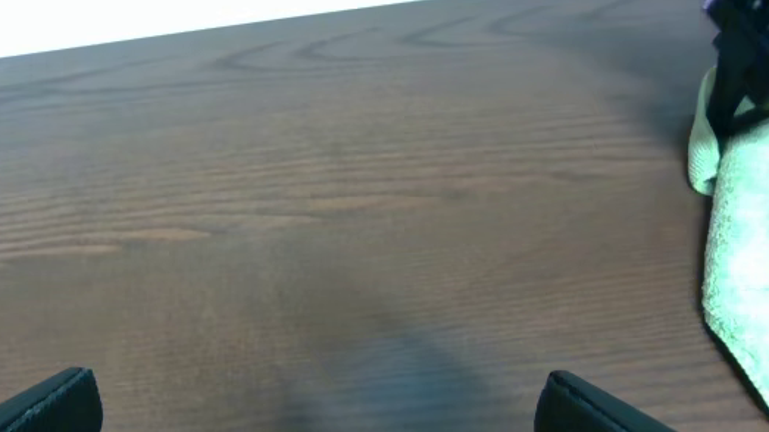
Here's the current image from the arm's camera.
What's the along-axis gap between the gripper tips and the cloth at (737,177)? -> It's 8.0 in.
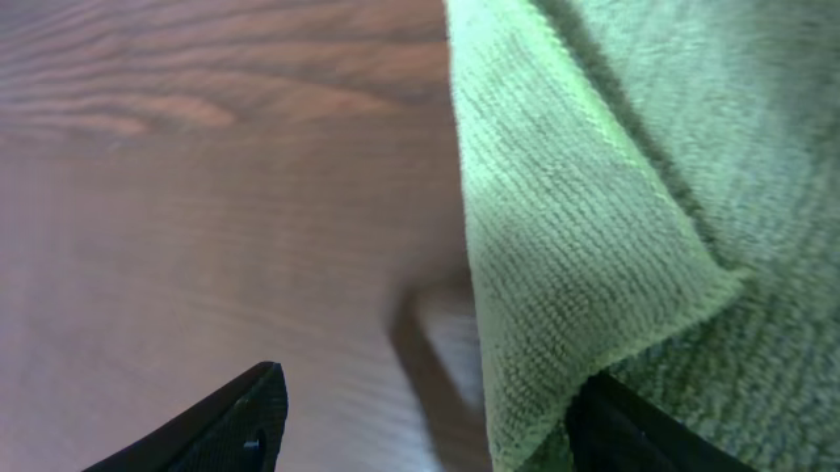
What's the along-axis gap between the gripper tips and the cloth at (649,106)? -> It's 1.2 in.
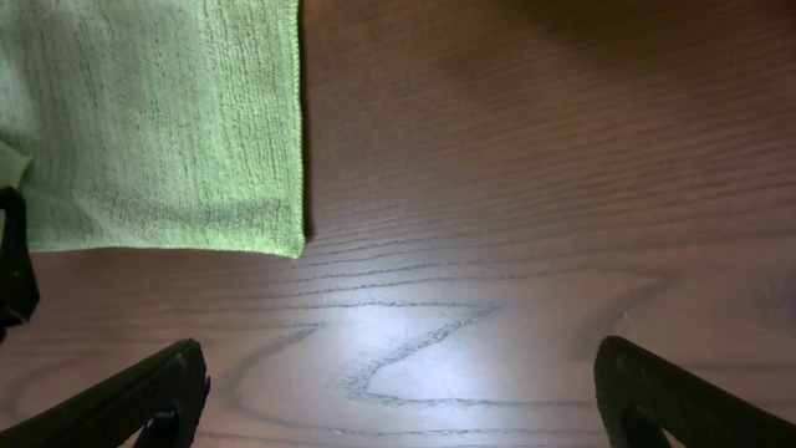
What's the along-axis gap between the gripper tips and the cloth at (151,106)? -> It's 7.0 in.
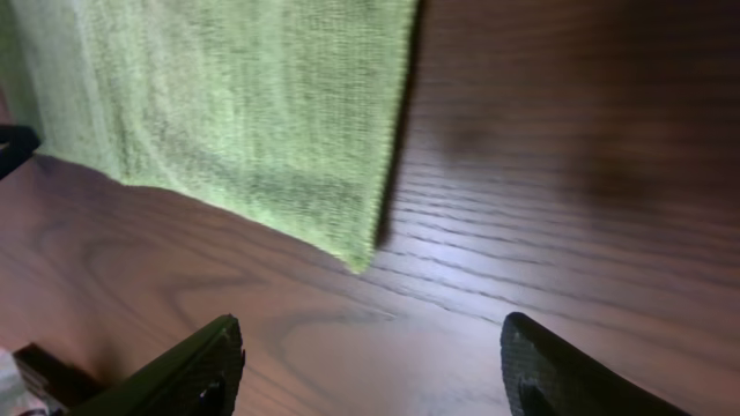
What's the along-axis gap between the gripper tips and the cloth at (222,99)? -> It's 4.1 in.
